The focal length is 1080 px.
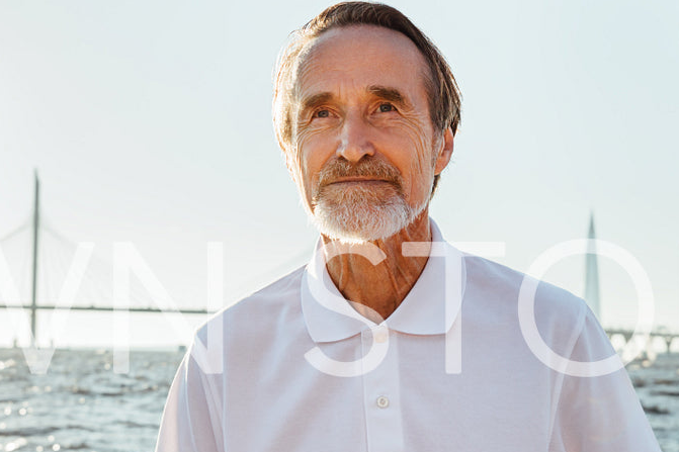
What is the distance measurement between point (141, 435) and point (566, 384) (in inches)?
711

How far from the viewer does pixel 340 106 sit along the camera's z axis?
4.60 feet

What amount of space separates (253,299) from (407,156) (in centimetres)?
28

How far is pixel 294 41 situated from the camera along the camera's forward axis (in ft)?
4.92

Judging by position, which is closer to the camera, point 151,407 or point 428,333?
point 428,333

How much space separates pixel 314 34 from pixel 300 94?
9 centimetres

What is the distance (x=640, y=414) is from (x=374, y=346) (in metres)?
0.34

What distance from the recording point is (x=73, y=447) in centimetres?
1643

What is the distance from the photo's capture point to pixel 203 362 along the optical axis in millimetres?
1391

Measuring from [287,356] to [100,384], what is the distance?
37.1m

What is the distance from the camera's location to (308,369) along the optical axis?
4.41 feet

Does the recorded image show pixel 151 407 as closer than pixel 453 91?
No

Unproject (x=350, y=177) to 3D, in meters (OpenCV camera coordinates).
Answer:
(0.01, -0.06, 1.38)

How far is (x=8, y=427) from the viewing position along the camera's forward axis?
2048 cm

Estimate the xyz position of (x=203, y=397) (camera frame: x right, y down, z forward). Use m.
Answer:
(-0.18, 0.22, 1.39)

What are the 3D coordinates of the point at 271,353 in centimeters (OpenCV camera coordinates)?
(-9, 16, 138)

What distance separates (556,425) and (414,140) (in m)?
0.41

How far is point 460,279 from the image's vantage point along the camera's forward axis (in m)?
1.39

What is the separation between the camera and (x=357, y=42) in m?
1.42

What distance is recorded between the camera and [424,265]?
1.43m
